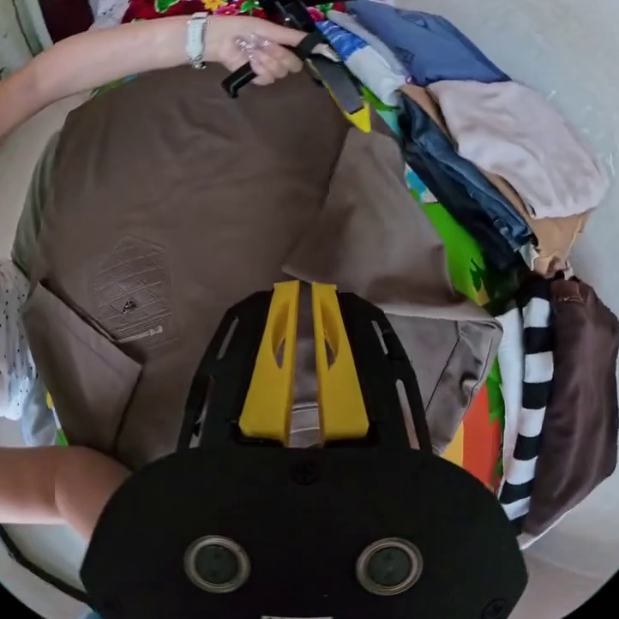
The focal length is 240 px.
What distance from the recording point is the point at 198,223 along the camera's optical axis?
0.947 feet

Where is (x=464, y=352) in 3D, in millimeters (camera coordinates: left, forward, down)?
(-207, 286, 61)

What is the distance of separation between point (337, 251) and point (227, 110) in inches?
13.82

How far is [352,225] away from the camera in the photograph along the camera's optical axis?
30.3 centimetres

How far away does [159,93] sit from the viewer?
33.0 centimetres

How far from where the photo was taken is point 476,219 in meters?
0.328

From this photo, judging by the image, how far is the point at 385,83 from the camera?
36.0 cm

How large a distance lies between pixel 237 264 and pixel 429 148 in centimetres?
34.0

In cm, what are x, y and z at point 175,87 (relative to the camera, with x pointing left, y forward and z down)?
(29.5, 33.7, -47.6)

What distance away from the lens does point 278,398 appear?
0.069 m

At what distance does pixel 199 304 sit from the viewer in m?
0.268

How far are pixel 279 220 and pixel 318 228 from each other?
5.3 cm

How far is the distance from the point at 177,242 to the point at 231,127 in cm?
23.4

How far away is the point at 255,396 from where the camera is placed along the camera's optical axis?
69mm

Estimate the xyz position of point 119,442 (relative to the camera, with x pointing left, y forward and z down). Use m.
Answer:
(0.230, 0.218, 0.170)

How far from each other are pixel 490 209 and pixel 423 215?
0.111 meters

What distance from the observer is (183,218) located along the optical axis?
0.287 metres
